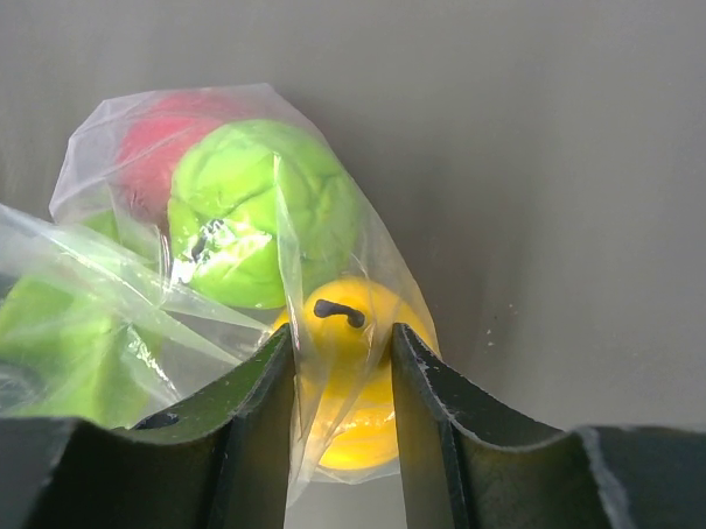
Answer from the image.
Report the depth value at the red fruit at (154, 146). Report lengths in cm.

20.7

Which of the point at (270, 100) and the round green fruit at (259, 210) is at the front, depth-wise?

round green fruit at (259, 210)

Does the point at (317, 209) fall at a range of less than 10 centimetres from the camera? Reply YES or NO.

NO.

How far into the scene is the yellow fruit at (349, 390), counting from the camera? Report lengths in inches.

5.8

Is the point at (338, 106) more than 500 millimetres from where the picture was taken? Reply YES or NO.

NO.

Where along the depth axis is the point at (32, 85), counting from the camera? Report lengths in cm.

35.6

